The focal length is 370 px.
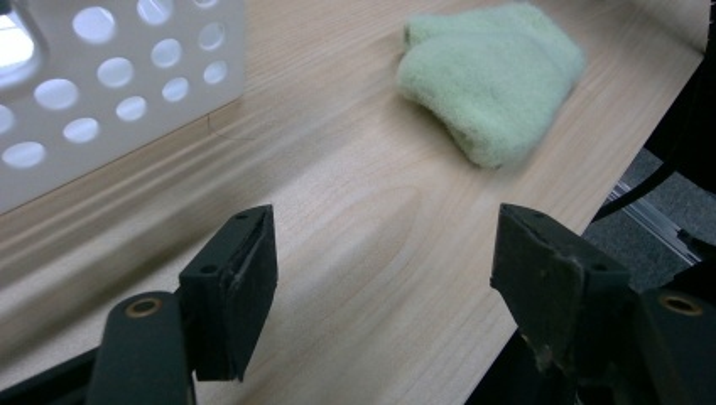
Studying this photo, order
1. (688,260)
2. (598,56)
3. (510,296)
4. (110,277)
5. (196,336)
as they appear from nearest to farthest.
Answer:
(196,336) → (510,296) → (110,277) → (598,56) → (688,260)

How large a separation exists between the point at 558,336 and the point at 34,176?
0.468 ft

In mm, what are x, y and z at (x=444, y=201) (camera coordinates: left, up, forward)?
(-36, 0, 152)

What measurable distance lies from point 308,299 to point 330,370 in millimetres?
23

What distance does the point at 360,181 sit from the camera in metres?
0.147

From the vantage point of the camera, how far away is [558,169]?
17.6 centimetres

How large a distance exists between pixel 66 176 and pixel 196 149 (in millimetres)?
40

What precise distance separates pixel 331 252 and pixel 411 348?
0.137 feet

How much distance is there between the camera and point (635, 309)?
63mm

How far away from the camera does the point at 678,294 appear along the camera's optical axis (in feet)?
0.209

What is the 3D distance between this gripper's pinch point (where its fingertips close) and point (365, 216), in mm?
27

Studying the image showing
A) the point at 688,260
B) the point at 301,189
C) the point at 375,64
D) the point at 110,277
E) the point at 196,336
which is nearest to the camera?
the point at 196,336

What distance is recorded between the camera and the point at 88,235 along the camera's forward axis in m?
0.114

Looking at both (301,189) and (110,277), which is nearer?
(110,277)

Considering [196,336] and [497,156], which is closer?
[196,336]

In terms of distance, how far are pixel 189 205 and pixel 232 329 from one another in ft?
0.236

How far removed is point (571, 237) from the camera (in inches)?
3.07

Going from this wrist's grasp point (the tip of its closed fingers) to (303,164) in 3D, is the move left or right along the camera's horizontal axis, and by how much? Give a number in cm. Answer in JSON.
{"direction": "left", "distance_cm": 3.1}

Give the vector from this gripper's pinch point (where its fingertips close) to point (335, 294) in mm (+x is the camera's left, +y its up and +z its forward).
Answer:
(17, -23, 10)

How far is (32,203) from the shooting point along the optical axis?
0.114 metres

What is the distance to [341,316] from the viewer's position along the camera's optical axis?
0.121 m

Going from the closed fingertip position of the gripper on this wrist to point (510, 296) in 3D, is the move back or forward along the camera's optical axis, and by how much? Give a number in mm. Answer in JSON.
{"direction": "back", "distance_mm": 24}

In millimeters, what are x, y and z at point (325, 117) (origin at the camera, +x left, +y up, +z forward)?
(14, 37, 158)

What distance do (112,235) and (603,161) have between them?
21.8cm

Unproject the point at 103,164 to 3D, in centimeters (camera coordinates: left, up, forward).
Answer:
(8.6, 1.3, 12.2)

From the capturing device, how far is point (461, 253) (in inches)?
5.60

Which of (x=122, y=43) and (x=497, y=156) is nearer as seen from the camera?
(x=122, y=43)
